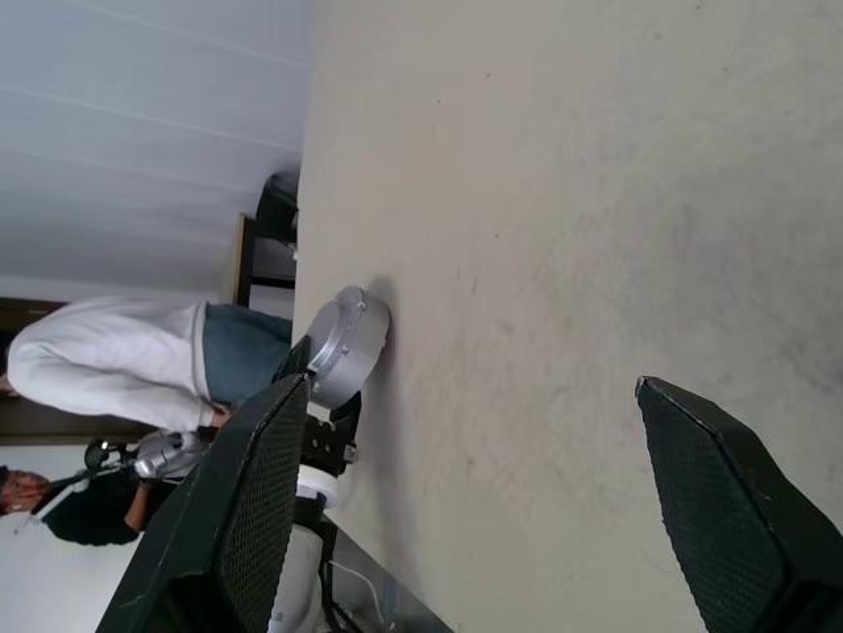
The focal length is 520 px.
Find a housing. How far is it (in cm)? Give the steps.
Location: (344, 344)
Opposite edges: (313, 402), (368, 293)
Size in pixels = sqrt((368 - 313)^2 + (402 - 293)^2) = 122 px
Physical size: about 8.6 cm
Distance = focal length * physical size / size in pixels = 520 * 8.6 / 122 = 36.7 cm
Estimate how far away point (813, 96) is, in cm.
13.0
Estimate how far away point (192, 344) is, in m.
1.114
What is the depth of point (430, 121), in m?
0.342
